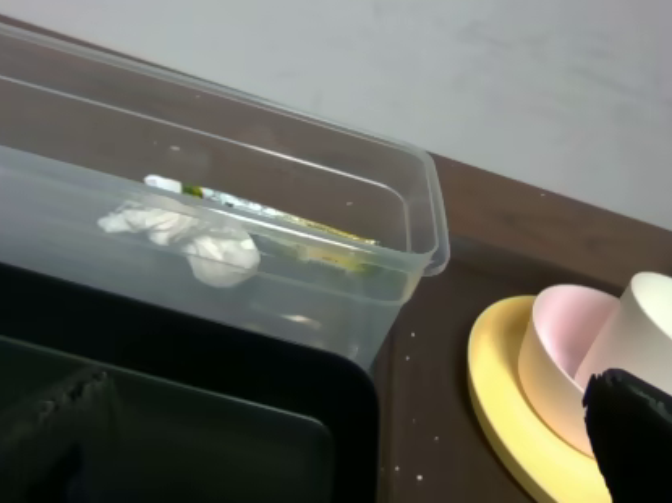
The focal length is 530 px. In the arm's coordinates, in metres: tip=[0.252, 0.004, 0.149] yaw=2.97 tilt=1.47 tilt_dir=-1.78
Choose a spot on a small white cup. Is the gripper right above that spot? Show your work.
Small white cup: at (637, 343)
Going straight down, the gripper lands: below the image
Gap right in the image ≈ 0.192 m
Gap up in the image ≈ 0.142 m
Image right, in the arm's axes = (cos(yaw), sin(yaw)) = (cos(2.97), sin(2.97)) = (-0.985, 0.171)
Image up, in the arm's axes = (-sin(yaw), cos(yaw)) = (-0.171, -0.985)
Move = gap right × image right + gap up × image up = 0.192 × (-0.985, 0.171) + 0.142 × (-0.171, -0.985) = (-0.213, -0.107) m
Goal = tip + move = (0.252, 0.004) + (-0.213, -0.107) = (0.039, -0.103) m
Length of the move = √((-0.213)² + (-0.107)²) = 0.238 m
Lined up (within 0.02 m)? 0.238 ≥ 0.02, so no
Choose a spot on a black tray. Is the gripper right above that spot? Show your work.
Black tray: at (227, 416)
Going straight down, the gripper lands: below the image
Gap right in the image ≈ -0.014 m
Gap up in the image ≈ 0.105 m
Image right, in the arm's axes = (cos(yaw), sin(yaw)) = (cos(2.97), sin(2.97)) = (-0.985, 0.171)
Image up, in the arm's axes = (-sin(yaw), cos(yaw)) = (-0.171, -0.985)
Move = gap right × image right + gap up × image up = -0.014 × (-0.985, 0.171) + 0.105 × (-0.171, -0.985) = (-0.004, -0.106) m
Goal = tip + move = (0.252, 0.004) + (-0.004, -0.106) = (0.248, -0.102) m
Length of the move = √((-0.004)² + (-0.106)²) = 0.106 m
Lined up (within 0.02 m)? 0.106 ≥ 0.02, so no
